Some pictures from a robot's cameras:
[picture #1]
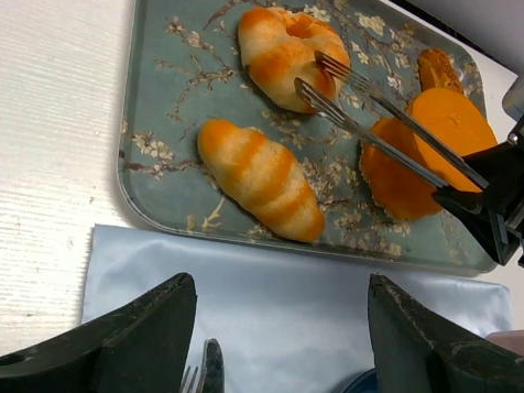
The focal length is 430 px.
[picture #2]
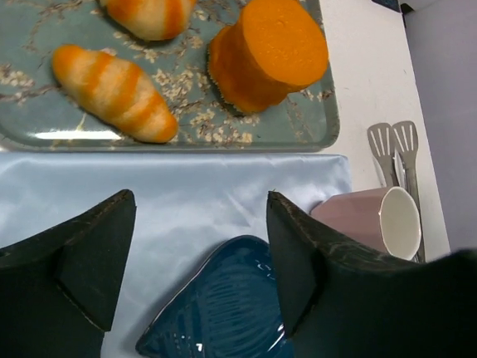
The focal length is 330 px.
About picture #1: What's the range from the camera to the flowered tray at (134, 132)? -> 325 mm
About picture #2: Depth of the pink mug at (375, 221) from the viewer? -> 352 mm
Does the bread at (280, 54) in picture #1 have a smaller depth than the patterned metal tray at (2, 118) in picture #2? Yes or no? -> No
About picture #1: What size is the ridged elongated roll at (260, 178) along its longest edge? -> 128 mm
